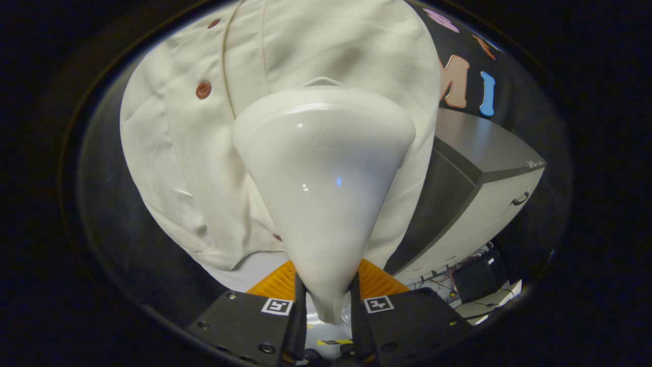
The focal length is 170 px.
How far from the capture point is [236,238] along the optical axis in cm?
16.2

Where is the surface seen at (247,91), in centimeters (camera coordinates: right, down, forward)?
(-5.5, -7.4, 8.1)

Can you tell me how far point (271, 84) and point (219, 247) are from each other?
0.22 meters

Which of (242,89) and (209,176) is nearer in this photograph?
(242,89)

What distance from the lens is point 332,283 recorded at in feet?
0.30

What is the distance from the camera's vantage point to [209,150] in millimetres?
98

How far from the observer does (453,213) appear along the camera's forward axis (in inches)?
5.03

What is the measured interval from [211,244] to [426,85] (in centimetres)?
30.1

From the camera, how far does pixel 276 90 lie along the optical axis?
0.09 m

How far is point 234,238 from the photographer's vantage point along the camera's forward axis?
162 millimetres

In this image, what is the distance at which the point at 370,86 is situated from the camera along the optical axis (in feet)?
0.29

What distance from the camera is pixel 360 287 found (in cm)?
8.7

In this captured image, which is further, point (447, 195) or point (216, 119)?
point (447, 195)

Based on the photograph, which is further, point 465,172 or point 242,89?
point 465,172

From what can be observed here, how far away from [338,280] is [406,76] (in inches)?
6.47

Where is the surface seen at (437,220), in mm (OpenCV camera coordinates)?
(113, 37, 150)

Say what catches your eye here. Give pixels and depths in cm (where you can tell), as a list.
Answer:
- dark box (476, 278)
- cream shirt (193, 168): 10.6 cm

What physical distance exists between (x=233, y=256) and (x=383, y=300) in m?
0.20
